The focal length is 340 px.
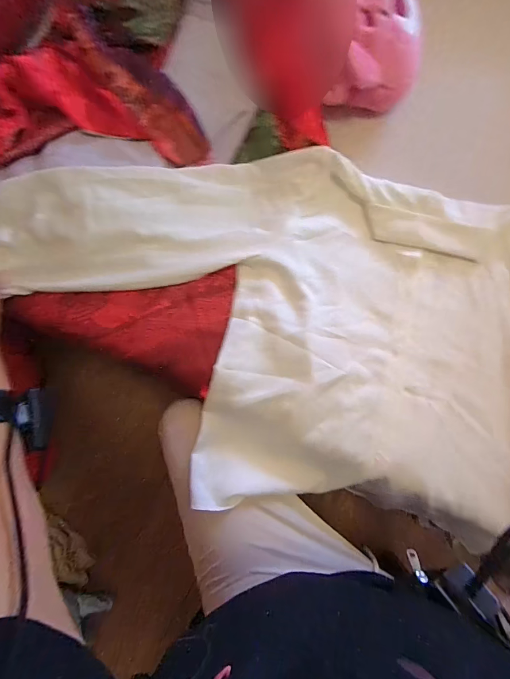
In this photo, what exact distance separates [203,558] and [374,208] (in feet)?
1.81

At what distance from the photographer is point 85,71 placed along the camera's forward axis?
500 mm

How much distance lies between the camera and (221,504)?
1.457 feet

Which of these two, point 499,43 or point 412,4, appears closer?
point 412,4

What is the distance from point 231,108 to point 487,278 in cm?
46.2

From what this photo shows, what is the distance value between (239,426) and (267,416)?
3.9 cm

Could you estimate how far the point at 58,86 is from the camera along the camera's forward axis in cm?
49.4

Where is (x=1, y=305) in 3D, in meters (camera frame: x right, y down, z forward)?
(-0.304, -0.037, 0.442)

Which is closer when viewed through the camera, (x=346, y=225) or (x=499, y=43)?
(x=346, y=225)

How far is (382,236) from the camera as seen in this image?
51.8 cm

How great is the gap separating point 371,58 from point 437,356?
412 mm

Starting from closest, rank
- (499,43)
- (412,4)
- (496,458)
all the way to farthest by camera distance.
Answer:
(496,458) < (412,4) < (499,43)

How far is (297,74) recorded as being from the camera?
49.6cm

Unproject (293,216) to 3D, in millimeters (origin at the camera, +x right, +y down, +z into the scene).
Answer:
(59, -175, 509)

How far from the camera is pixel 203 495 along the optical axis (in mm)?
439

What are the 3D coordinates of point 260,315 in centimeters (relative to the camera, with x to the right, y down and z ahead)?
(1.1, -3.0, 47.5)

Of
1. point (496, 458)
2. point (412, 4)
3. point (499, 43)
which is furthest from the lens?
point (499, 43)

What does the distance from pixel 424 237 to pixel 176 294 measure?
1.244 feet

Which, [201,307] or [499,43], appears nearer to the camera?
[201,307]

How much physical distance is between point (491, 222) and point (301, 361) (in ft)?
1.15

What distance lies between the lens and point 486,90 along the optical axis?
59.6 cm

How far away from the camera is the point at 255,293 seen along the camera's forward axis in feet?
1.59

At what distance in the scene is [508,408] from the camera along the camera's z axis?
1.494 feet
